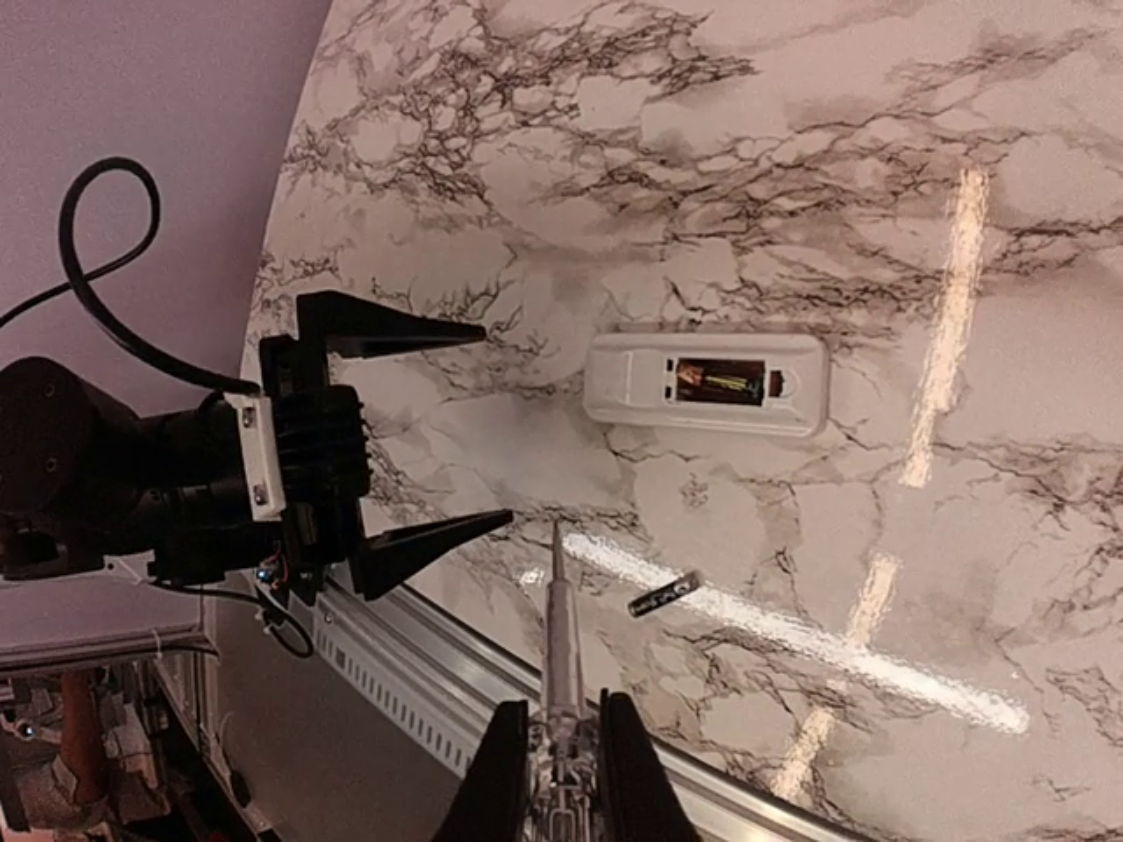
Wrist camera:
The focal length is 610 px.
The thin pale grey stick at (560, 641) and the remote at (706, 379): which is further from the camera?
The remote, it's more distant.
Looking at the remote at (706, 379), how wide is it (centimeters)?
I'd put it at 4.6 cm.
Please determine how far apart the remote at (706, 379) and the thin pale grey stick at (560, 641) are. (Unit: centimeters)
~20.1 cm
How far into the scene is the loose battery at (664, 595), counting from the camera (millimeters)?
Maybe 308 mm.
